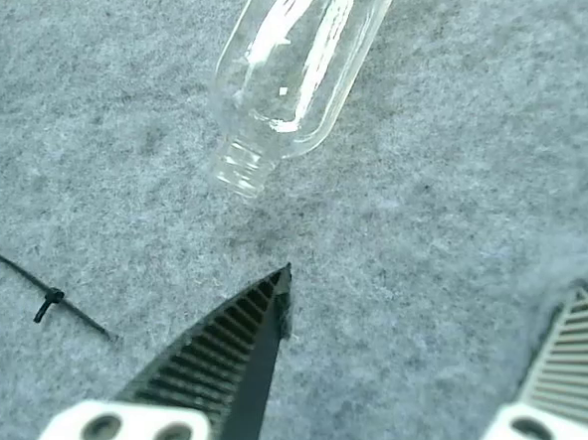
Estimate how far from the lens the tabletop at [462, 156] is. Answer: It's about 0.142 metres away.
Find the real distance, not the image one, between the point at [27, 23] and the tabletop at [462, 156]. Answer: I'd say 0.222 metres.
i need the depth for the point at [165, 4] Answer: Around 0.201 metres.
